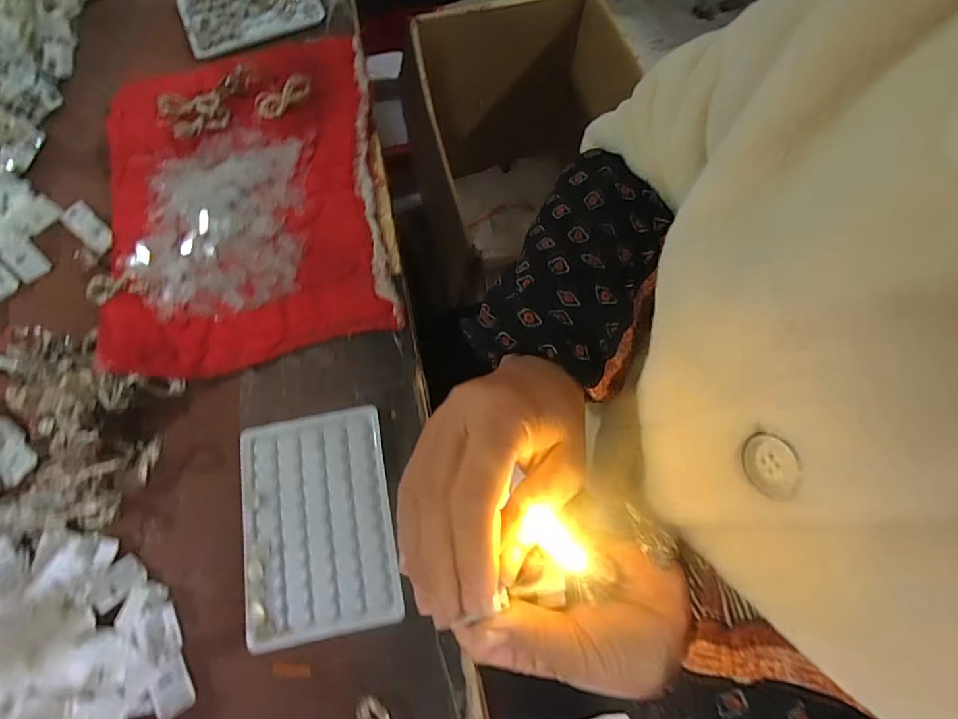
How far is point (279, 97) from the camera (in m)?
0.423
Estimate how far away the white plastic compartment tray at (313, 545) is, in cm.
31.2
